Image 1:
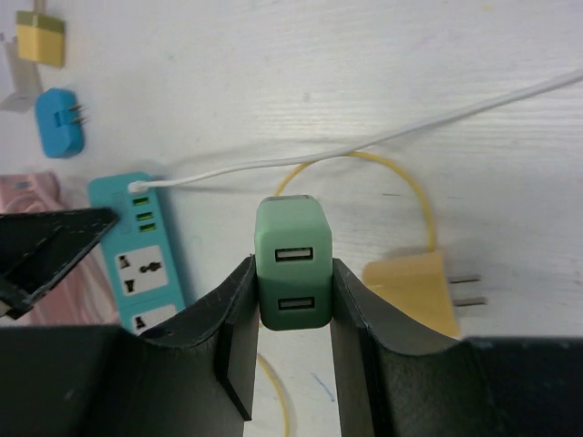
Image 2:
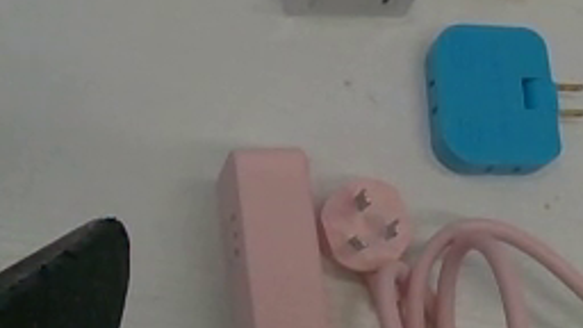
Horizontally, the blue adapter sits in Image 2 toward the right.
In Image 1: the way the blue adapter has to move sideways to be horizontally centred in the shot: right.
